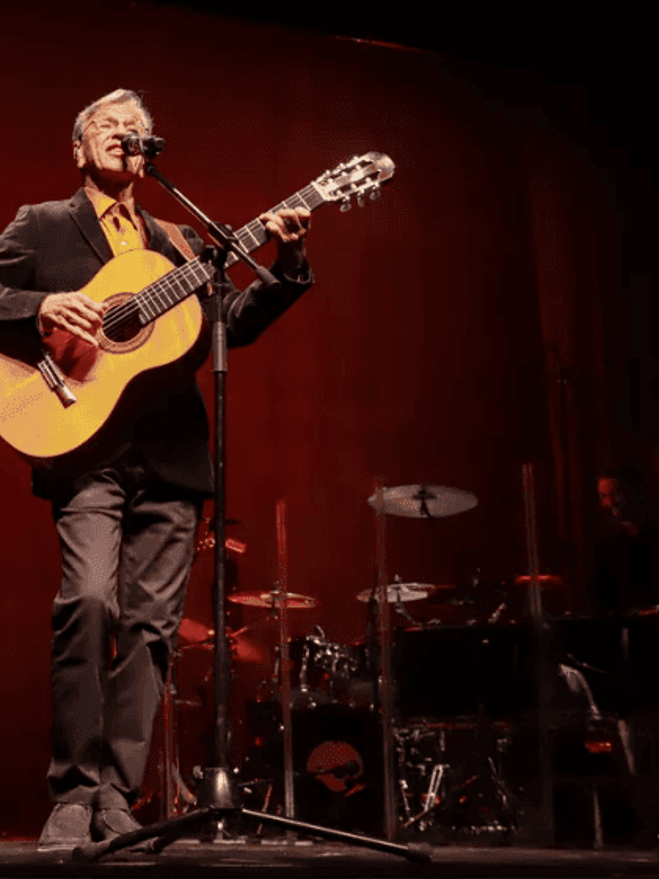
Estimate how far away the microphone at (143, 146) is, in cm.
226.8
